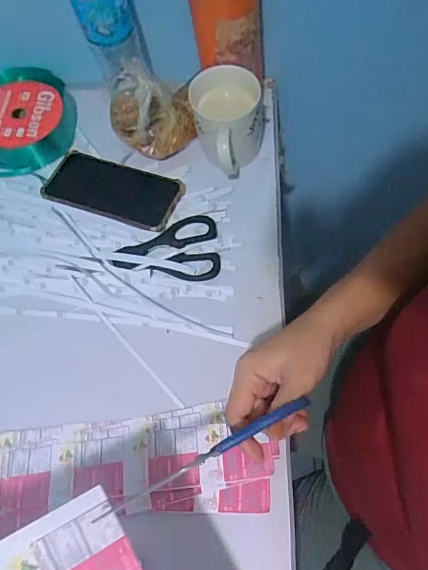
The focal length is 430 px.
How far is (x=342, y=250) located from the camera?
3.485 ft

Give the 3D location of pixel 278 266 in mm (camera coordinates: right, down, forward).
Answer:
(79, -19, 519)

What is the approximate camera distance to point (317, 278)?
1146 millimetres

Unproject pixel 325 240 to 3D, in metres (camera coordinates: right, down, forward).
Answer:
(0.271, -0.100, 1.029)

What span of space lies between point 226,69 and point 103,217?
0.751ft

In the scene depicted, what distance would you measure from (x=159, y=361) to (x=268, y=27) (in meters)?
0.483

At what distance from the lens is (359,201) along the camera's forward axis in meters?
0.903

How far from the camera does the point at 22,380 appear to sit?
1.621ft

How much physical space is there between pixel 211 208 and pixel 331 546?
17.43 inches

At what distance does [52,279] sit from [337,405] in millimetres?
372

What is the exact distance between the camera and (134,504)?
413mm

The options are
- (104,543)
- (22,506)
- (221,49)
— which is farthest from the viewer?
(221,49)

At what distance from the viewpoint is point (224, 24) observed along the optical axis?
0.508 m

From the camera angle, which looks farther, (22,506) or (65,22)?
(65,22)

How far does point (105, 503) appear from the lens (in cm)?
28.4

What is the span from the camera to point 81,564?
26.7 cm

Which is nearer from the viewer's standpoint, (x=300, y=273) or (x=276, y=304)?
(x=276, y=304)

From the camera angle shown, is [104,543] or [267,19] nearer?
[104,543]

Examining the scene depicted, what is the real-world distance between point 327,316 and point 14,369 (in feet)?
1.152

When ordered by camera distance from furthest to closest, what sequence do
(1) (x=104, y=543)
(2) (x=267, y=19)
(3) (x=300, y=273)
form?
(3) (x=300, y=273) > (2) (x=267, y=19) > (1) (x=104, y=543)

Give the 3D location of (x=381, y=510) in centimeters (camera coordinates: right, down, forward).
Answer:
(16.0, 21.6, 37.8)

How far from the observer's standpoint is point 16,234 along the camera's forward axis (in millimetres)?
581

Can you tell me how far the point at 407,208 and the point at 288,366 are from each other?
73.3cm
